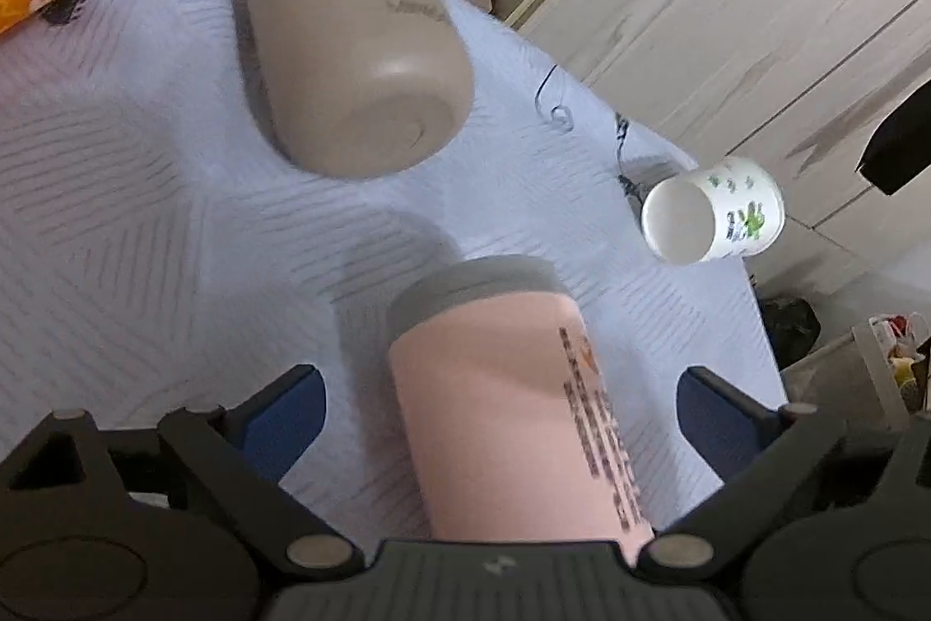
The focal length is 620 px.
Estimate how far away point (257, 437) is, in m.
0.108
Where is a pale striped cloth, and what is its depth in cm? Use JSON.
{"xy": [35, 232], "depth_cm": 14.5}
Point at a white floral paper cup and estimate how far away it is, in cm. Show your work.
Pixel: (715, 212)
Edges: (698, 168), (725, 256)
Apparent size = √((725 - 698)² + (256 - 168)²) = 92 px
Real size ≈ 5.4 cm
Depth = focal length × real size / apparent size = 620 × 5.4 / 92 = 36.4 cm
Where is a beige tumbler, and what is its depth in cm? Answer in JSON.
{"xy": [349, 34], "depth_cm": 18.6}
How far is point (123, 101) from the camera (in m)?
0.187
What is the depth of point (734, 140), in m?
0.813
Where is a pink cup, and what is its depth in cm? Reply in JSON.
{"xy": [513, 413], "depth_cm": 15.0}
